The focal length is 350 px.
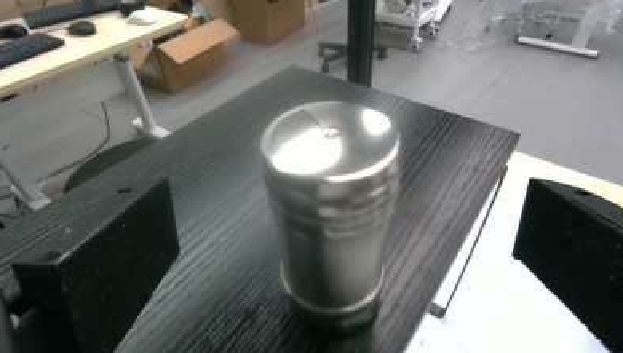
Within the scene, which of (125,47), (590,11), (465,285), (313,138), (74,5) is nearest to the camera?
(313,138)

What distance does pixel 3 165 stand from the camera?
124.9 centimetres

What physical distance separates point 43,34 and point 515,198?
4.457 feet

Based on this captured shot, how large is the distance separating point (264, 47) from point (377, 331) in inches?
105.68

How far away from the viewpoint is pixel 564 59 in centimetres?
227.1

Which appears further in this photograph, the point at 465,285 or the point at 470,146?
the point at 465,285

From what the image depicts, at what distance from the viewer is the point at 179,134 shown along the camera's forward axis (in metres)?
0.242

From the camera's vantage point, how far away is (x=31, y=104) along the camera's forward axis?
4.228 ft

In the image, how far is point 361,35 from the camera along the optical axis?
49.98 inches

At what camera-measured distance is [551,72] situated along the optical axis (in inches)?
84.75

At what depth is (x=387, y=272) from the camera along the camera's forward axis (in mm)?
157

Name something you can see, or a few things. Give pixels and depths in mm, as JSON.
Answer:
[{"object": "domed lid", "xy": [331, 216], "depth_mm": 92}]

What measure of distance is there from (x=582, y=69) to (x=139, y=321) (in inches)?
109.68

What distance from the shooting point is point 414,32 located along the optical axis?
241.8cm

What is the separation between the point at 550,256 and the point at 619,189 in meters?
0.585

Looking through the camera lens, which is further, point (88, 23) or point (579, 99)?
point (579, 99)

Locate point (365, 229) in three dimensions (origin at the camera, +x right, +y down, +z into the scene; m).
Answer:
(0.015, 0.015, 0.098)

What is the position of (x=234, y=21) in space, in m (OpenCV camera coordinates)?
(-0.584, -1.169, 2.605)
